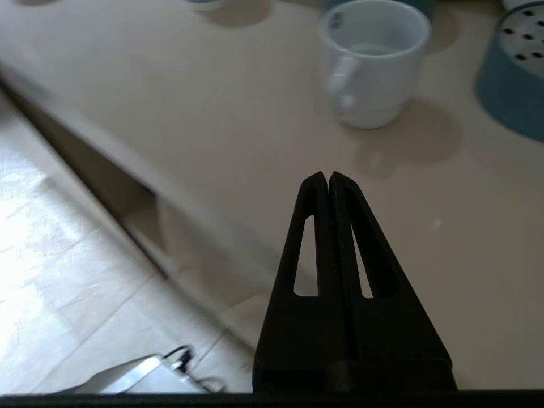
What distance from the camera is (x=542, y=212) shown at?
0.237 metres

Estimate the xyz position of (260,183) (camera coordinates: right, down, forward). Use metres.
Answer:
(-0.009, -0.017, 0.292)

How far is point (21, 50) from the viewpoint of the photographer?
0.476m

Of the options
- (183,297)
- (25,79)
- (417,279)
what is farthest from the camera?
(183,297)

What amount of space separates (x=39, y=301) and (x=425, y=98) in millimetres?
1479

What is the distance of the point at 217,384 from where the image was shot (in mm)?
1059

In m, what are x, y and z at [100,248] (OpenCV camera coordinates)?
(-0.632, 0.164, 1.403)

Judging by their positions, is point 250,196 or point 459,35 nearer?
point 250,196

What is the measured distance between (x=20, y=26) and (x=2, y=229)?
134.5 centimetres

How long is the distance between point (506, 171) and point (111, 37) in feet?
1.517

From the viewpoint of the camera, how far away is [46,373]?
120.4 cm

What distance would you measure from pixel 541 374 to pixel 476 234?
88 mm

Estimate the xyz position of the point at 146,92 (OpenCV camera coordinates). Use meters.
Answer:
(-0.128, -0.114, 0.385)

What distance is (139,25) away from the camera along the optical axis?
474 mm

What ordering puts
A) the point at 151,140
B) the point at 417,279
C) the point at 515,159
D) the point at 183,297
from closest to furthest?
the point at 417,279 → the point at 515,159 → the point at 151,140 → the point at 183,297

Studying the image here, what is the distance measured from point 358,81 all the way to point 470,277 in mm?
150

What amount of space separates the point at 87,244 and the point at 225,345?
2.280ft

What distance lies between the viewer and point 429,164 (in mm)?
277

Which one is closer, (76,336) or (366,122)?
(366,122)

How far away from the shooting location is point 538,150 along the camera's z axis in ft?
0.878

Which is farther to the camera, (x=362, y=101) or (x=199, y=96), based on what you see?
(x=199, y=96)

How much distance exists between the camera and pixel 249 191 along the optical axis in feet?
0.946

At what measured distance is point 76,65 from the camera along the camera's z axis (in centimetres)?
43.6
